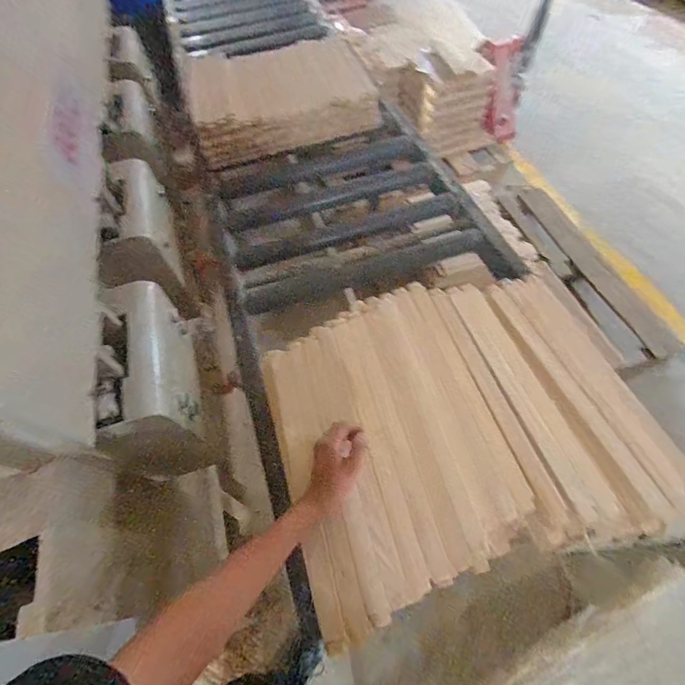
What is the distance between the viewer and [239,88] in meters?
1.364

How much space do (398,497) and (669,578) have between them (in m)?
0.403

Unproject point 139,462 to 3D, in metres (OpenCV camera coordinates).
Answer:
(-0.341, 0.203, 0.641)

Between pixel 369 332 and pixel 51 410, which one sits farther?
pixel 369 332

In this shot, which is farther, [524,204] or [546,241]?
[524,204]

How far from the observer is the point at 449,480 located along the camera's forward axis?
56.4cm

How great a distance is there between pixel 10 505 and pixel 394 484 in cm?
56.5

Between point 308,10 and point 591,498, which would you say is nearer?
point 591,498

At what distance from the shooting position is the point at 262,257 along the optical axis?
1.040m

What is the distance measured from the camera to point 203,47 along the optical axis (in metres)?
1.784

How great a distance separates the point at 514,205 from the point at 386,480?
79.31 inches

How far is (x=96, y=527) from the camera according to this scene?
0.586 metres

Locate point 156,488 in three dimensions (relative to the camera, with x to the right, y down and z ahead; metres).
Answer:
(-0.332, 0.260, 0.678)

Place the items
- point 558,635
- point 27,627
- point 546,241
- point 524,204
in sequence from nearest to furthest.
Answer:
point 27,627
point 558,635
point 546,241
point 524,204

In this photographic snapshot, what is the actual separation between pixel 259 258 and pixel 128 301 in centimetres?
37.2

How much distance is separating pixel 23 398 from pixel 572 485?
2.461ft

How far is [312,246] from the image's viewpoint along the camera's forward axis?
1063mm

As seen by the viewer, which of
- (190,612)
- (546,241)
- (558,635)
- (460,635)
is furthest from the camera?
(546,241)

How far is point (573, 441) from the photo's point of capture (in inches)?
23.56

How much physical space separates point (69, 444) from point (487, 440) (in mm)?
591

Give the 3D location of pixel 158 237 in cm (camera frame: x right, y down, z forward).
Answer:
(-43.5, -24.8, 90.1)

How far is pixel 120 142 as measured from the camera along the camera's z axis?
1089 millimetres

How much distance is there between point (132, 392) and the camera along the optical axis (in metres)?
0.641
